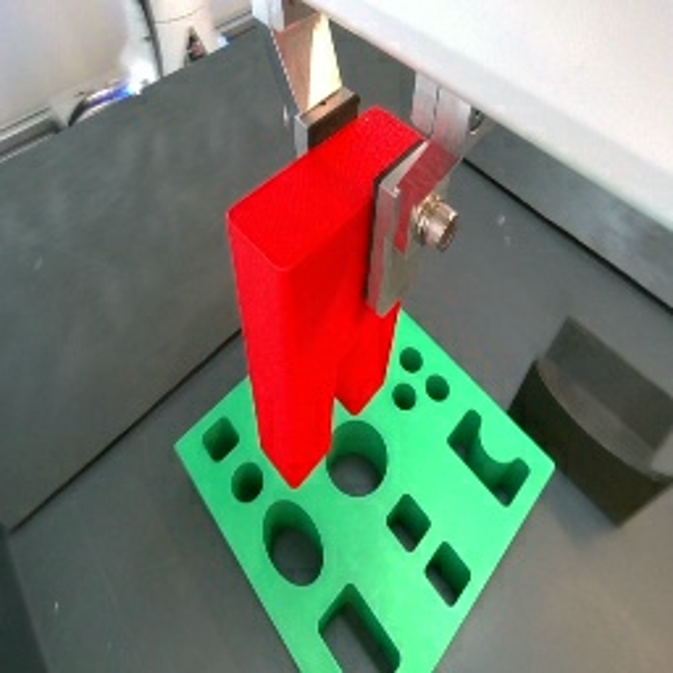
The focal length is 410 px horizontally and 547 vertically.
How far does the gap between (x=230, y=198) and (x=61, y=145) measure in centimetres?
30.0

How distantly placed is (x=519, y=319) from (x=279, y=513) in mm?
319

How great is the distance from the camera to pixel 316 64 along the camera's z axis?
131 millimetres

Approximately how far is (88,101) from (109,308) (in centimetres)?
50.0

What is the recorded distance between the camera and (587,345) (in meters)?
0.416

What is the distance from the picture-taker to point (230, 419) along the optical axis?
36.2 cm

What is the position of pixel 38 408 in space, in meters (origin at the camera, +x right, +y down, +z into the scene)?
(-0.303, 0.054, 0.425)

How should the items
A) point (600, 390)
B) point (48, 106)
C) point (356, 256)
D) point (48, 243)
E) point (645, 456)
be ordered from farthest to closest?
1. point (48, 106)
2. point (48, 243)
3. point (600, 390)
4. point (645, 456)
5. point (356, 256)

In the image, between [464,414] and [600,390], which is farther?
[600,390]

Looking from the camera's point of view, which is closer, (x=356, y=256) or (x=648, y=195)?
(x=648, y=195)

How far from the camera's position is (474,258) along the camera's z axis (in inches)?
20.42

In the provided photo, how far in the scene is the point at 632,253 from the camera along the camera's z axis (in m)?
0.492

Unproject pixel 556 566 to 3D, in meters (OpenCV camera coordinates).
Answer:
(0.195, 0.146, 0.350)

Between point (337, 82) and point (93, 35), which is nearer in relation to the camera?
point (337, 82)

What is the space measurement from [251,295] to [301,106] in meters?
0.048

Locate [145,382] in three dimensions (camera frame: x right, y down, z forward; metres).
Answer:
(-0.195, 0.035, 0.438)

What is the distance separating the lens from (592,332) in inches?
18.28

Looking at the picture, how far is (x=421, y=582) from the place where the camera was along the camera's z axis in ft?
0.982

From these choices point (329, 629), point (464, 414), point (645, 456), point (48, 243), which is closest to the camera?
point (329, 629)

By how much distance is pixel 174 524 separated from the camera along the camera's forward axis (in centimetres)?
37.0

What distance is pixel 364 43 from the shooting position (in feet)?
2.572

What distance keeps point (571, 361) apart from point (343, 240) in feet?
1.287

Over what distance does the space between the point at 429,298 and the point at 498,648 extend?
0.906 feet
